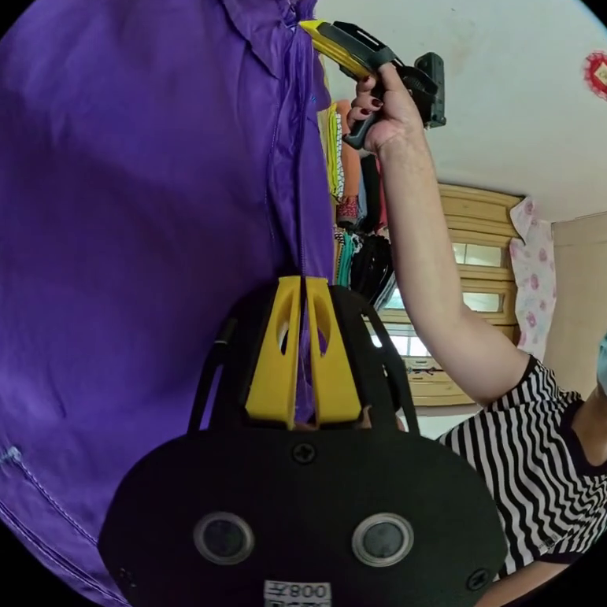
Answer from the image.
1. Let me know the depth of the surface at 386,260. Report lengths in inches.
around 41.1 in
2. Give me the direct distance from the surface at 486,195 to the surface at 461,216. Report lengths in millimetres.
around 300 mm
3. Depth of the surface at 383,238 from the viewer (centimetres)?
around 104.5 cm
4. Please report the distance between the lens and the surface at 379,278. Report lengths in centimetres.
around 105.8 cm
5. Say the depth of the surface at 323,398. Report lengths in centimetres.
around 6.9 cm
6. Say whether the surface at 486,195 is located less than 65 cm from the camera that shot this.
no
